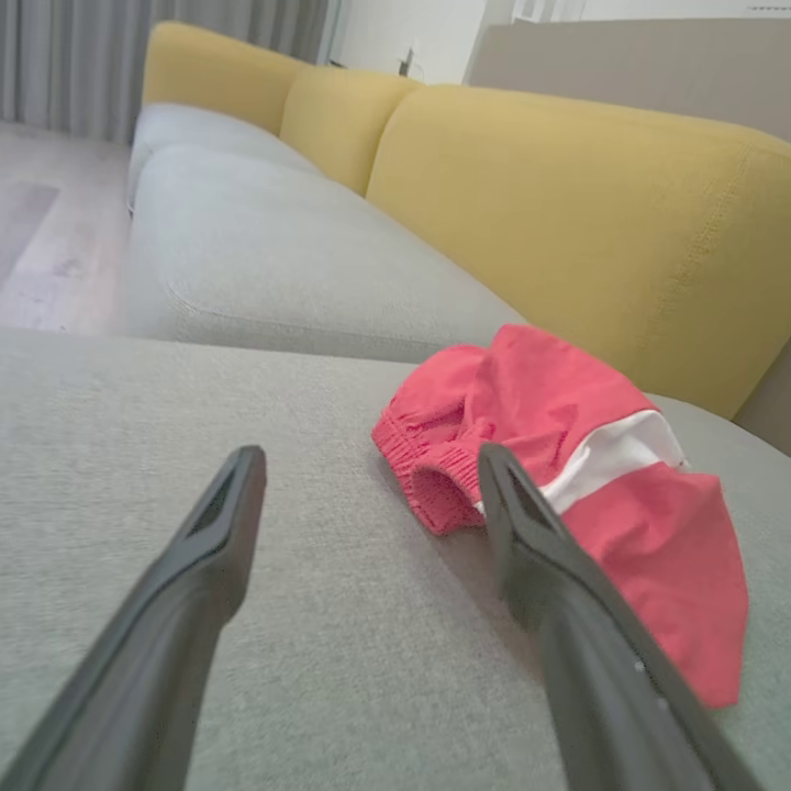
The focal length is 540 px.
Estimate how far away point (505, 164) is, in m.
0.996
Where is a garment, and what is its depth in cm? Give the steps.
Pixel: (544, 386)
Edge pixels: (406, 378), (747, 591)
Size in the image = sqrt((747 - 406)^2 + (591 - 378)^2) = 402 px
Physical size ≈ 19.6 cm
Distance from the camera = focal length * physical size / size in the image = 540 * 19.6 / 402 = 26.3 cm
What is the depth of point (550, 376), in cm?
25.5
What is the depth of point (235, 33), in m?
3.003
